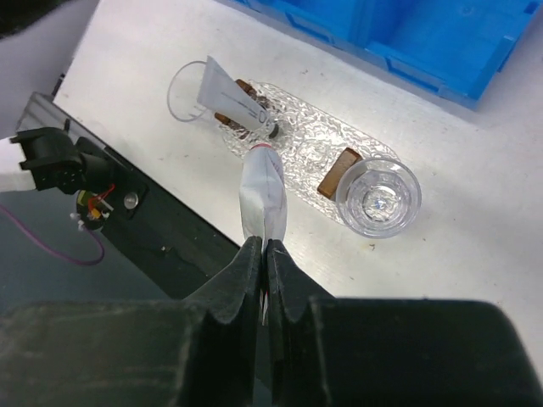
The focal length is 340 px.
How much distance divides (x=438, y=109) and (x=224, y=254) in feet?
1.150

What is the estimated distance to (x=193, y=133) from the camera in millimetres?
546

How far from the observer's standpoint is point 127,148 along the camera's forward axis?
59.9cm

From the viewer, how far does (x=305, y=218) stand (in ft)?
1.516

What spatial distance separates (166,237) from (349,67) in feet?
1.249

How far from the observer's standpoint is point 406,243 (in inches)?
16.15

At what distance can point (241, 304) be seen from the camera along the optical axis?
73 mm

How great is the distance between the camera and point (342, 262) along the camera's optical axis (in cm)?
43.8

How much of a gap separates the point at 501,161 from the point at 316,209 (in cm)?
22.4

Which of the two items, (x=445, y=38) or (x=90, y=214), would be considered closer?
(x=445, y=38)

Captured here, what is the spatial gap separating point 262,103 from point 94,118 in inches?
14.12

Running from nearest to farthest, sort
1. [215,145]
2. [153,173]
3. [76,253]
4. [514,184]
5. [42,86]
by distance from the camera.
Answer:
[514,184], [215,145], [153,173], [76,253], [42,86]

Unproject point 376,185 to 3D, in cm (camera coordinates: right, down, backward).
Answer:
(12.6, -2.0, -39.4)

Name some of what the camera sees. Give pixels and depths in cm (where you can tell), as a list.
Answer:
- red-capped toothpaste tube [259,191]: 16.7 cm
- clear round cup [377,197]
- tray [310,140]: 46.6 cm
- brown block [243,87]
- clear round ring [182,89]

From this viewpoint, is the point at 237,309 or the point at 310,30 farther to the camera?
the point at 310,30

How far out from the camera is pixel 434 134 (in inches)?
16.06

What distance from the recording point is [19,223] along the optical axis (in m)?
0.693

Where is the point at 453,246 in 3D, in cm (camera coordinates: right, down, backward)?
(21.6, 5.2, -39.1)
